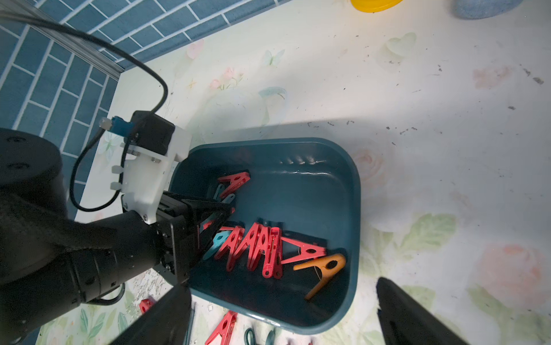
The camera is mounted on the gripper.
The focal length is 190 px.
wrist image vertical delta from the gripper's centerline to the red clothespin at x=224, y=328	0.178 m down
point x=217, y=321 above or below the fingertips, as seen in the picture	below
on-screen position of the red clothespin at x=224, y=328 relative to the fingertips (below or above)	below
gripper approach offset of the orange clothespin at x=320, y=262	0.090 m
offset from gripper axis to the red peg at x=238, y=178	0.063 m left; 0.044 m down
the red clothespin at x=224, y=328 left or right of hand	left
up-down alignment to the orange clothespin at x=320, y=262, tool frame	0.084 m down
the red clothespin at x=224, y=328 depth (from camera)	0.244 m
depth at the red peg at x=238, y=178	0.295 m
